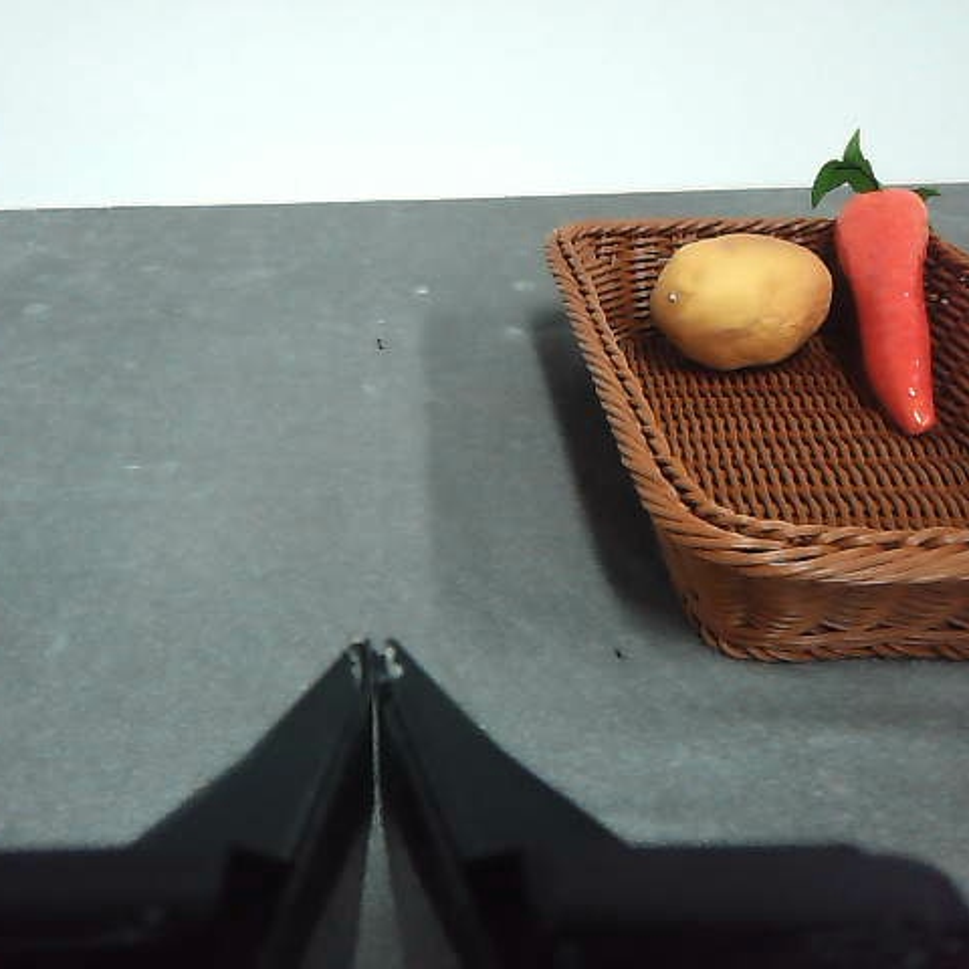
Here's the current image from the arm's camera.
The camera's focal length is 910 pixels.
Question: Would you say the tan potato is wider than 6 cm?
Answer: yep

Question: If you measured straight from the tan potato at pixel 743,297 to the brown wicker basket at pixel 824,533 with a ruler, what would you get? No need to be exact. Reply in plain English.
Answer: Just about 19 cm.

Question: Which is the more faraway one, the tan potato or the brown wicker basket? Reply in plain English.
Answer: The tan potato is further away.

